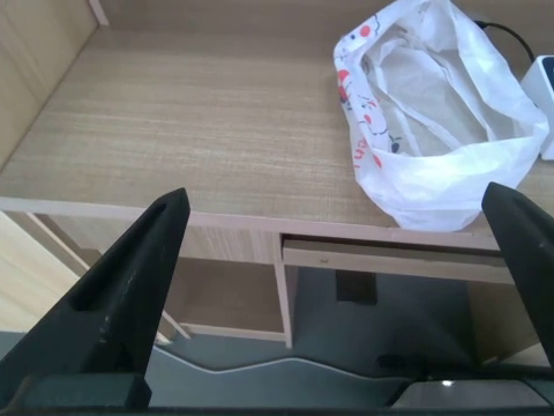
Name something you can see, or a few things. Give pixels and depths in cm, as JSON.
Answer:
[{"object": "shopping bag", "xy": [436, 116], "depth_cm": 47.1}]

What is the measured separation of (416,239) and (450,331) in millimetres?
771

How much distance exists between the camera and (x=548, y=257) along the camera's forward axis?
3.64 inches

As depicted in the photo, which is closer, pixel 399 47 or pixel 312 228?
pixel 312 228

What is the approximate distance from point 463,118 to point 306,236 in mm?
248

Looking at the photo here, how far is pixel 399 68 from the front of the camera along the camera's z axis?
0.515 m

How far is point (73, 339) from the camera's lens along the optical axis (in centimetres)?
7.7

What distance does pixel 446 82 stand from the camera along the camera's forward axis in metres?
0.491

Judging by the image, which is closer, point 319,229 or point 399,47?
point 319,229

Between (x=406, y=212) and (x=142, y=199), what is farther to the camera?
(x=142, y=199)

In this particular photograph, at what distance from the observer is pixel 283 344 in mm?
1022

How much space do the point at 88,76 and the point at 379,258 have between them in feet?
1.537

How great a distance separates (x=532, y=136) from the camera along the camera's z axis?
13.46 inches

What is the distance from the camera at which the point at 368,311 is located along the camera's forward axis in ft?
3.482

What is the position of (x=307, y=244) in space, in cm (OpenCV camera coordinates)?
(4.1, 4.8, 49.0)

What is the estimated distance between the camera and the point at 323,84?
0.518 m

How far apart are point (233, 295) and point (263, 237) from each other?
55.1 centimetres

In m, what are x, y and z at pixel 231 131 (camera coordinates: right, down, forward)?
(-0.055, -0.095, 0.474)
